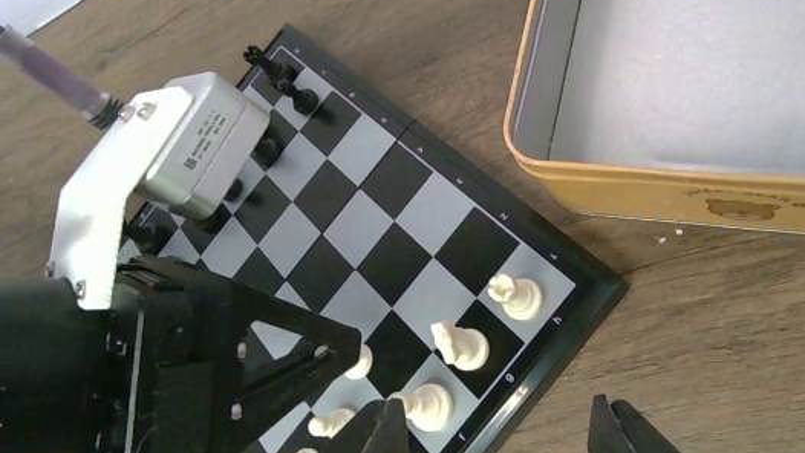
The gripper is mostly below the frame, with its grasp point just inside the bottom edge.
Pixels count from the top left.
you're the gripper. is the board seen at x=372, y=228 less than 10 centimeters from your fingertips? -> No
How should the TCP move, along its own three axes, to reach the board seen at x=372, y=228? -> Left 6.3 centimeters, down 6.2 centimeters and forward 20.4 centimeters
